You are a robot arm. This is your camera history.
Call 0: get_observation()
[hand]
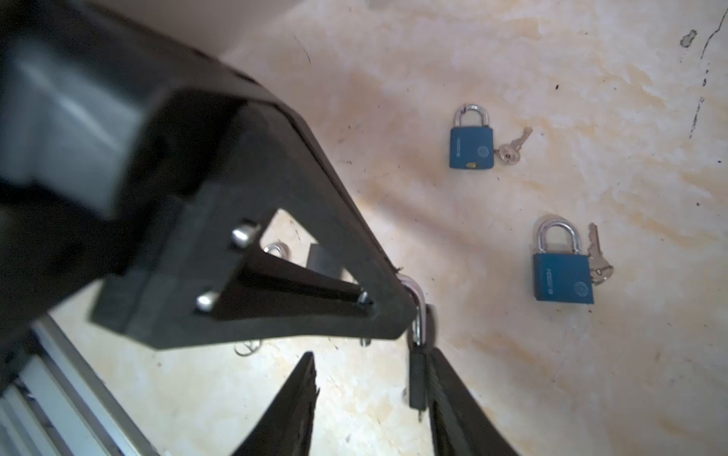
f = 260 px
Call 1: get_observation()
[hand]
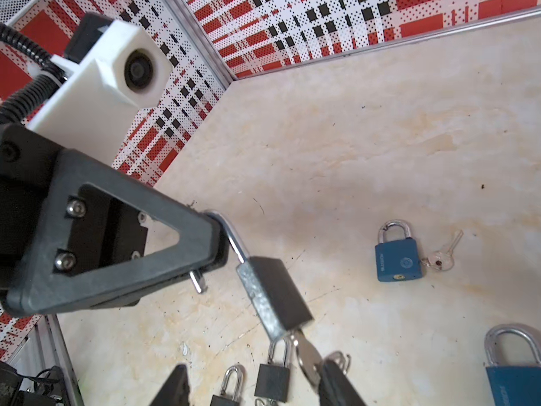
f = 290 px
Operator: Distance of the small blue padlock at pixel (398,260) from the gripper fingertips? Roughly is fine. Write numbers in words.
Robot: Twenty-three centimetres
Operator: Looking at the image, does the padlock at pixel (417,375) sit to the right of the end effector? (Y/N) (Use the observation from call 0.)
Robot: Y
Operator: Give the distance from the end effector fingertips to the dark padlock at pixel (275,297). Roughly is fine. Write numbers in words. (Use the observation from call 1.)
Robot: Three centimetres
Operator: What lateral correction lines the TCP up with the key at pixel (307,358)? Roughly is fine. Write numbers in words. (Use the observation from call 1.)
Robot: Two centimetres to the right
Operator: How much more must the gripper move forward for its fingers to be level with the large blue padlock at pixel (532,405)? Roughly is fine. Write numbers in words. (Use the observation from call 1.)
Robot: Five centimetres
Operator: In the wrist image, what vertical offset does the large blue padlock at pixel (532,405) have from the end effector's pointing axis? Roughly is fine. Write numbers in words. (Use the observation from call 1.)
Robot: Nine centimetres down
